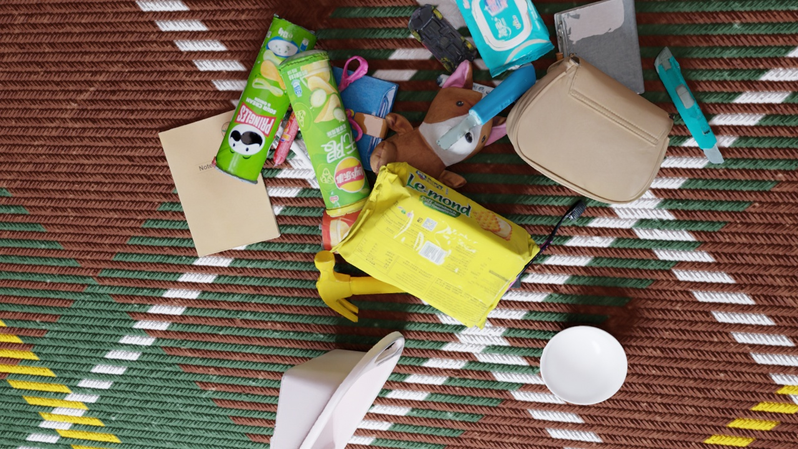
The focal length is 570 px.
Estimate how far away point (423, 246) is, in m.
0.728
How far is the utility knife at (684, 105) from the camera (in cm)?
77.4
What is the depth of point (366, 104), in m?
0.818
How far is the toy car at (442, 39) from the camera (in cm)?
80.0
